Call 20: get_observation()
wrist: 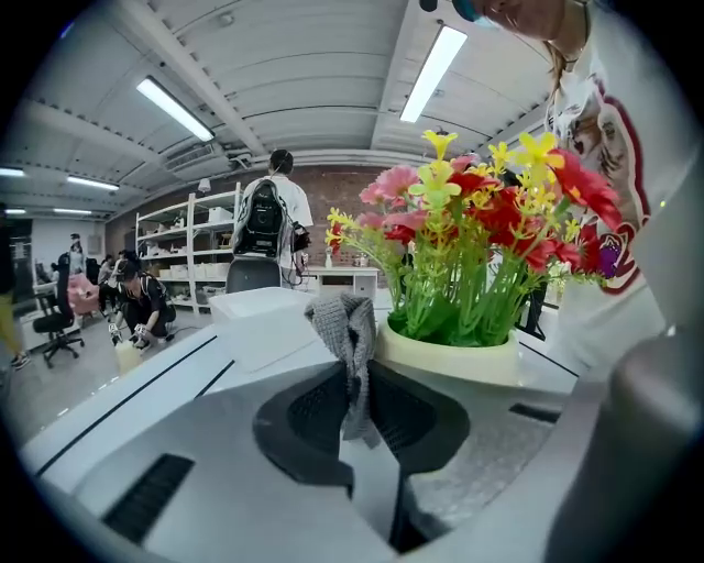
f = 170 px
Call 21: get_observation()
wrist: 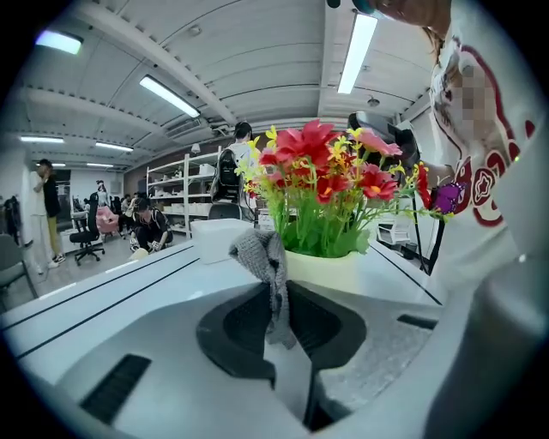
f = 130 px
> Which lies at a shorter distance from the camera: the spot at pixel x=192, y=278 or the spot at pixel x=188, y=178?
the spot at pixel x=192, y=278
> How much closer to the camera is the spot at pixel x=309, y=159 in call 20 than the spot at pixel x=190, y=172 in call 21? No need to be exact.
0.8 metres
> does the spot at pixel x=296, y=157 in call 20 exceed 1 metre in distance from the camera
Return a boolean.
true
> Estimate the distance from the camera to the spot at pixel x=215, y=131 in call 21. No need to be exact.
2.7 metres
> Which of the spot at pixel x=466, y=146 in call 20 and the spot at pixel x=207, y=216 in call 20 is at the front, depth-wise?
the spot at pixel x=466, y=146 in call 20
